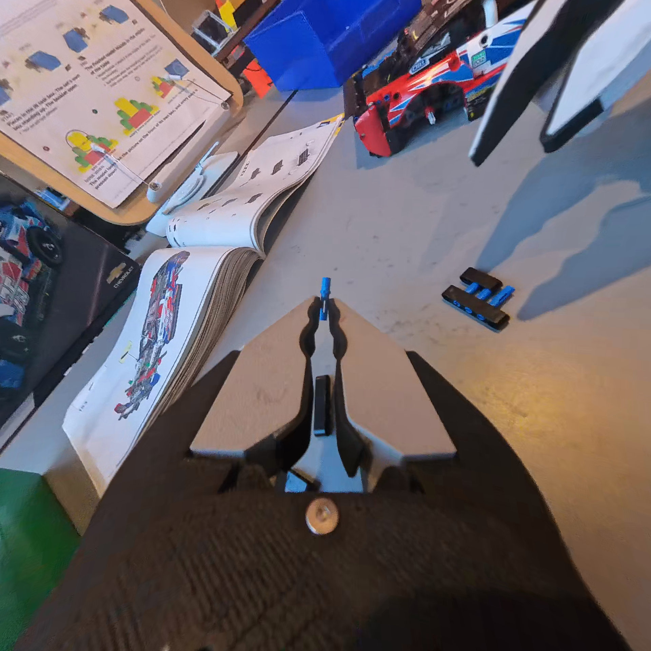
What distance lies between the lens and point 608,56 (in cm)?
8.2

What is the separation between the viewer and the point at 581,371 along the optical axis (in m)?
0.125

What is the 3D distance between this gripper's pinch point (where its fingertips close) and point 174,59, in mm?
564

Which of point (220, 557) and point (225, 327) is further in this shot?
point (225, 327)

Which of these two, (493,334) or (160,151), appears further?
(160,151)

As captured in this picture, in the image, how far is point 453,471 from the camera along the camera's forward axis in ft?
0.199

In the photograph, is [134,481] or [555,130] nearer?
[134,481]

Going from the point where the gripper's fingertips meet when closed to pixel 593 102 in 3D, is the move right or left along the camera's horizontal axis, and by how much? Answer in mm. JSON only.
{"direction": "right", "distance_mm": 84}

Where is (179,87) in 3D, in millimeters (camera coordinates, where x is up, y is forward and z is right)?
(385, 442, -237)

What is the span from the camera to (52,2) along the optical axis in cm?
38.2

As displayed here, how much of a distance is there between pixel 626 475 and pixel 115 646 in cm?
15.8

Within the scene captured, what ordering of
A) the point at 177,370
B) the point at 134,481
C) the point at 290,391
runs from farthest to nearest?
1. the point at 177,370
2. the point at 290,391
3. the point at 134,481

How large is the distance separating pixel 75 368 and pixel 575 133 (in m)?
0.571

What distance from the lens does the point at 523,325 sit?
14.6cm

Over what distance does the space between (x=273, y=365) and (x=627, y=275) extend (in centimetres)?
17.5

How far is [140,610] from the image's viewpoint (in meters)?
0.040

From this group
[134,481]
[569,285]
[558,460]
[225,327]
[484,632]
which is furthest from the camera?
[225,327]

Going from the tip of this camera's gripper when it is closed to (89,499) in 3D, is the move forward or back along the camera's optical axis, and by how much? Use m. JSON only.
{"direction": "forward", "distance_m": 0.094}

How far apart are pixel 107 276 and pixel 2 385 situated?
0.221 metres

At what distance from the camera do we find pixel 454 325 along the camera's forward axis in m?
0.164

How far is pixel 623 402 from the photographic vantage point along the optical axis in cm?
11.3

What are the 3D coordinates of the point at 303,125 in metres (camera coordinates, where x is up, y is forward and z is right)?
(0.327, 0.447, -0.036)

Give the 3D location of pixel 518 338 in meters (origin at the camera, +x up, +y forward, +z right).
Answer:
(-0.007, 0.144, 0.102)

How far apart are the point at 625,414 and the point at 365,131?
0.942 feet

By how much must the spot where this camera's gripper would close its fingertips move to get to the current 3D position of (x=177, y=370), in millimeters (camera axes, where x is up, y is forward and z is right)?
(-56, 97, -135)

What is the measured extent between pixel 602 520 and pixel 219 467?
138 millimetres

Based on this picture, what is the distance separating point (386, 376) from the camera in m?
0.085
